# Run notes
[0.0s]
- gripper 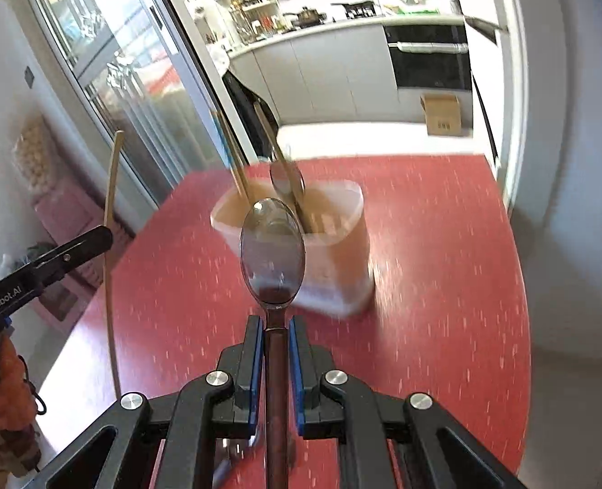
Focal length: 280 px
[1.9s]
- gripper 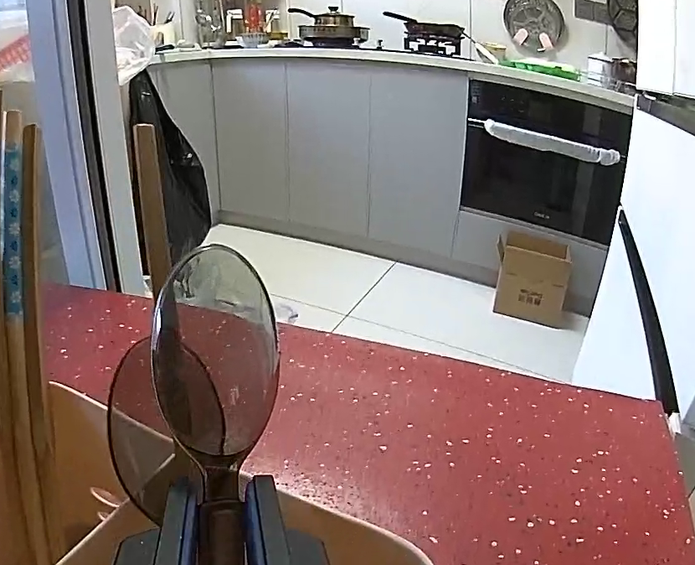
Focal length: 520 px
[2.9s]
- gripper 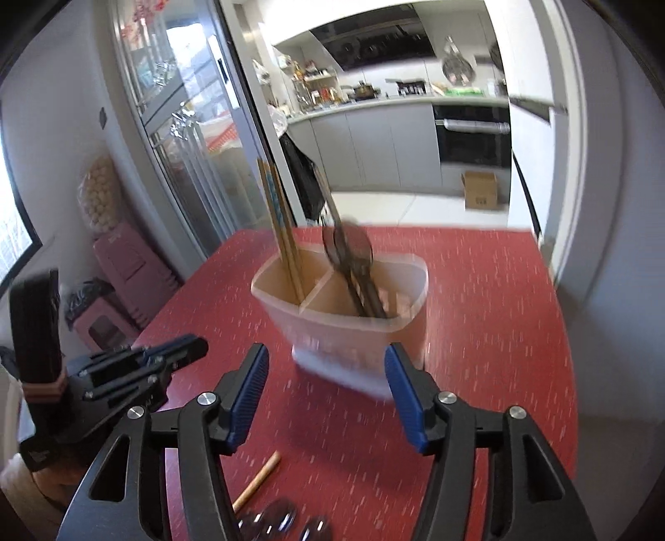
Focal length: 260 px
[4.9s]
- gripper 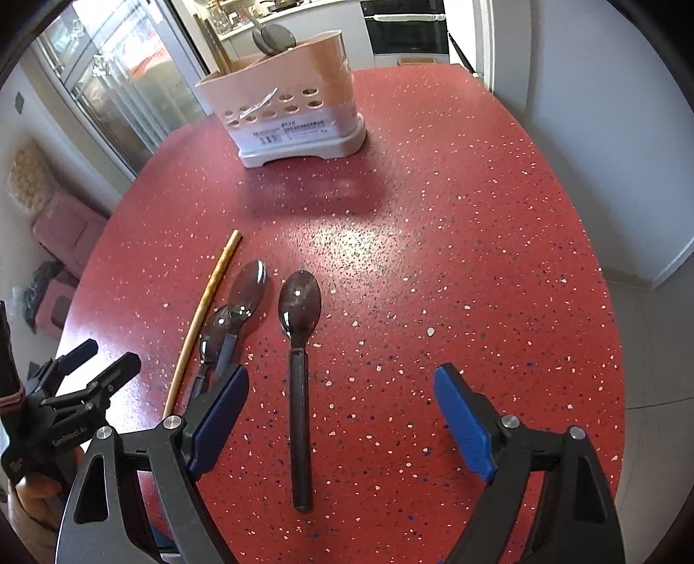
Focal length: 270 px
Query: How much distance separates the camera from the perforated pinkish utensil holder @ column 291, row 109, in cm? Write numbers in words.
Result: Twenty-one centimetres.
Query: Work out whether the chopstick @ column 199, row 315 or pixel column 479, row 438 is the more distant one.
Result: The chopstick @ column 199, row 315.
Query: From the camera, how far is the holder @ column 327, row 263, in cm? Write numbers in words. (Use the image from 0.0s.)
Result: Twenty-four centimetres.
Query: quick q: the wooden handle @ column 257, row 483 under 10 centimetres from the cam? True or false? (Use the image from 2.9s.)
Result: False.
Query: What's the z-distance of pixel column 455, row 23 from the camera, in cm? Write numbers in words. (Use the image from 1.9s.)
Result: One hundred ninety-six centimetres.
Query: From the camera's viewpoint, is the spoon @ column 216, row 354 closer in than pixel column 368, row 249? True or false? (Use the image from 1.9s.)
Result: True.
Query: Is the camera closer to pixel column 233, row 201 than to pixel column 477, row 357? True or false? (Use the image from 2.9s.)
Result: False.
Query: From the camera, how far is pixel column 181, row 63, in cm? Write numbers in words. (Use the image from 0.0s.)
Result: Fifty centimetres.
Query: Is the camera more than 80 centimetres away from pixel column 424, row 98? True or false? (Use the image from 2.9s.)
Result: True.
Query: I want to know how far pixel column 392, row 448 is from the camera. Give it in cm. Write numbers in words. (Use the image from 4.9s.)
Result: Thirteen centimetres.
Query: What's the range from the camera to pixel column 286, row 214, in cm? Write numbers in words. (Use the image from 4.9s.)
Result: Twenty-three centimetres.
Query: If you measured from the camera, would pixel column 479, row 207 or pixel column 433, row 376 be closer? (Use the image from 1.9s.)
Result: Pixel column 433, row 376.
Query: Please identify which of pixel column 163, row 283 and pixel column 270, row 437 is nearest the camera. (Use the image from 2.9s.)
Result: Pixel column 270, row 437.
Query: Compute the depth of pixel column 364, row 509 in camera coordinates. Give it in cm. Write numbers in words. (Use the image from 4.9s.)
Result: Twelve centimetres.
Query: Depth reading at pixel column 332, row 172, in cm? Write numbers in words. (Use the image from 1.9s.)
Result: One hundred ninety-four centimetres.
